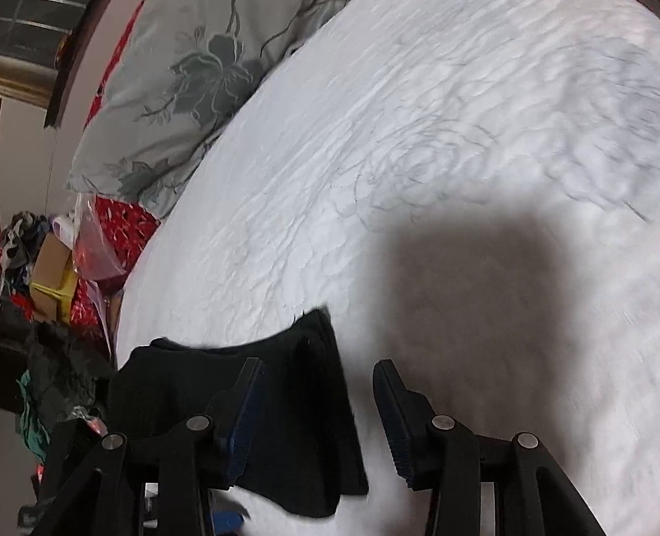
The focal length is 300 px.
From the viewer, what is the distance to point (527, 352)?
0.303 feet

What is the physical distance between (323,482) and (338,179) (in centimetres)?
18.3

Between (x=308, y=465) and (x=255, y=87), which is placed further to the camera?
(x=255, y=87)

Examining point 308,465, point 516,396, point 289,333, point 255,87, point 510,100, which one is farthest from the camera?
point 255,87

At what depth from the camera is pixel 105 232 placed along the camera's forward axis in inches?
27.44

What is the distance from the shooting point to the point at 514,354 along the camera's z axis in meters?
0.095

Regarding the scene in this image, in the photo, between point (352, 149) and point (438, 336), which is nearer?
point (438, 336)

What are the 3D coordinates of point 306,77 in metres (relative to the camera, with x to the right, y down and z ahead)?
(-0.022, -0.211, 0.282)

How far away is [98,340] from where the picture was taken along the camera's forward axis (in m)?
0.865

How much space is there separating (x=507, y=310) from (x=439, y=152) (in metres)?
0.087

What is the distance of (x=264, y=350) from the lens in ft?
0.621

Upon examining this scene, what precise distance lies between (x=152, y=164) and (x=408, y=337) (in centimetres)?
56.4

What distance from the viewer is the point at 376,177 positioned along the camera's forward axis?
0.170m

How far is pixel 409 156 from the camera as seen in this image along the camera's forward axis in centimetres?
15.6

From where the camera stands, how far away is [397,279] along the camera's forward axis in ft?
0.469

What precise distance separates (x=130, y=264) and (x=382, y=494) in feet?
3.281

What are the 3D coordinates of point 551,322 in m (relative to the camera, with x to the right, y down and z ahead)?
(0.083, 0.018, 0.088)

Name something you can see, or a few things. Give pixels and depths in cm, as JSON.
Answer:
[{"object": "floral pillow", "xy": [191, 65], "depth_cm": 34.3}, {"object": "white quilted bedspread", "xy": [453, 173], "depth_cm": 13.5}]
